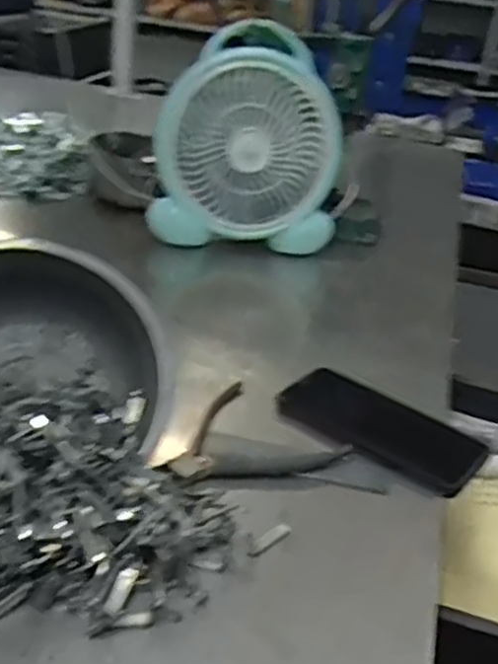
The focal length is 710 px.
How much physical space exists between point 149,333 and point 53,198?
1.850 ft

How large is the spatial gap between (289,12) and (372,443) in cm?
63.3

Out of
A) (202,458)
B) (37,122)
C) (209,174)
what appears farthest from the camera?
(37,122)

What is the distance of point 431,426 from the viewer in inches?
22.53

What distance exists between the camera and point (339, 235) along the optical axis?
3.139 feet

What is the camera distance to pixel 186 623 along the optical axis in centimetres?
39.4

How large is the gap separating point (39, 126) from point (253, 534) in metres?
0.86

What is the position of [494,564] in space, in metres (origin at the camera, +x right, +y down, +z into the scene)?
(0.218, 0.207, 0.628)

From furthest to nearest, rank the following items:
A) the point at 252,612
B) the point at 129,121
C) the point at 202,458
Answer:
the point at 129,121
the point at 202,458
the point at 252,612

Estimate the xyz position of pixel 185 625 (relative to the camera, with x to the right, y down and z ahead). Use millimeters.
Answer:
(-36, 165, 393)

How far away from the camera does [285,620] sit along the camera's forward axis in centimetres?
41.2

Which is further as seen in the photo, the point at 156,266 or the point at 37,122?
the point at 37,122

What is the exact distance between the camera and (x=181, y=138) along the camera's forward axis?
826mm

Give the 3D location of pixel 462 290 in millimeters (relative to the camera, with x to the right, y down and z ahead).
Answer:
(797, -154, 2693)

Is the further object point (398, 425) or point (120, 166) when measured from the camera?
point (120, 166)

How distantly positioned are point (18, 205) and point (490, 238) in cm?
215.7

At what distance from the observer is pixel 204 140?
32.45 inches

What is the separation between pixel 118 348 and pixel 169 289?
41.8 centimetres

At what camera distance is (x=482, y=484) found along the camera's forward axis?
69.0 cm

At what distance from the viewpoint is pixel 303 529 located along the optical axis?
47.0 centimetres

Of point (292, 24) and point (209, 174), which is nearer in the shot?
point (209, 174)

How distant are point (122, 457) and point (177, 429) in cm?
17.0

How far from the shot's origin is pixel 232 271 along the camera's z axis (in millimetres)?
903
